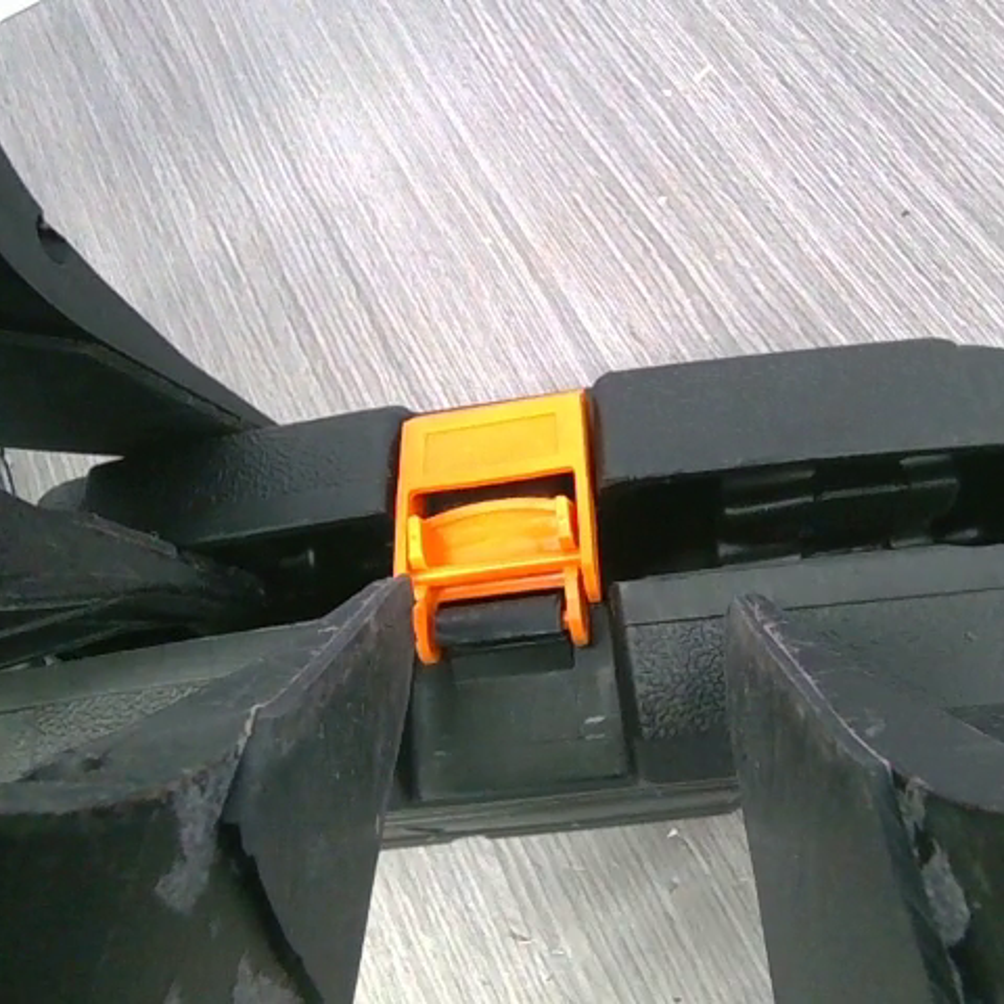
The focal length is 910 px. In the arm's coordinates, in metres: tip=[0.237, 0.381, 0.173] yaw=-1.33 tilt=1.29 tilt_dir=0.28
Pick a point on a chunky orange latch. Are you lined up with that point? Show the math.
Chunky orange latch: pixel (496, 515)
Where the gripper would land if lowered vertically: (575, 629)
Error right in the picture ≈ -0.014 m
Error up in the picture ≈ 0.022 m
Picture right, in the arm's axes = (cos(yaw), sin(yaw)) = (cos(-1.33), sin(-1.33)) = (0.238, -0.971)
Picture up, in the arm's axes = (-sin(yaw), cos(yaw)) = (0.971, 0.238)
Move = error right × picture right + error up × picture up = -0.014 × (0.238, -0.971) + 0.022 × (0.971, 0.238) = (0.018, 0.019) m
Target = tip + move = (0.237, 0.381) + (0.018, 0.019) = (0.255, 0.400) m
Length of the move = √(0.018² + 0.019²) = 0.026 m
Lined up (within 0.02 m)? 0.026 ≥ 0.02, so no
